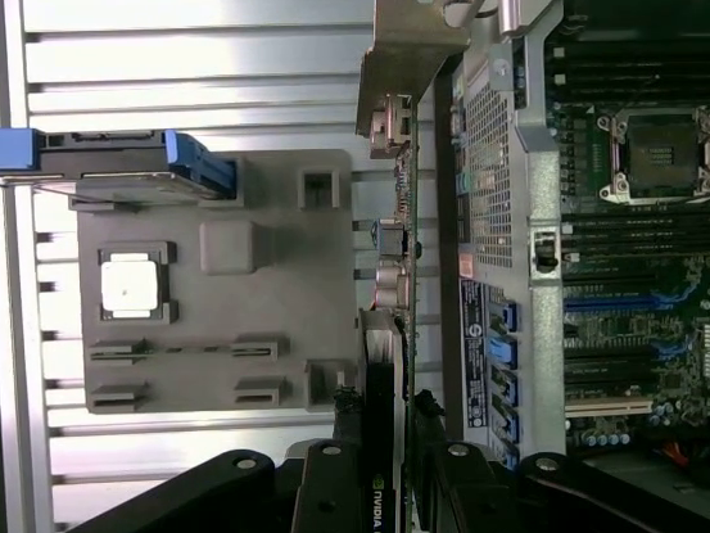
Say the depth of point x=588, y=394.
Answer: 403 millimetres
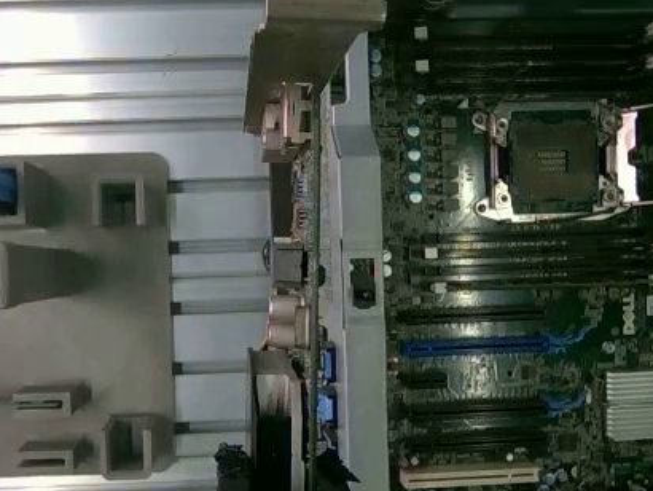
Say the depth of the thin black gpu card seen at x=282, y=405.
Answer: 142 millimetres
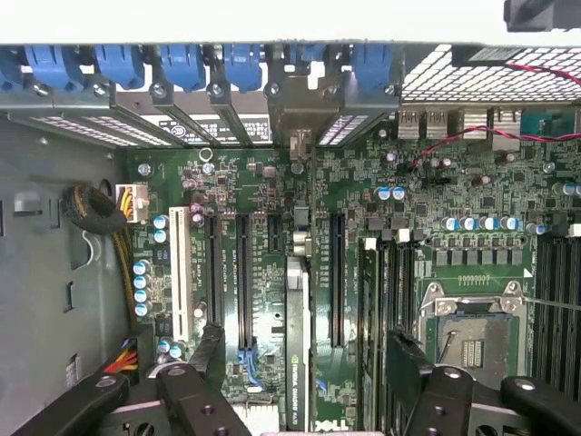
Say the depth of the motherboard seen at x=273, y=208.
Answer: 237 millimetres
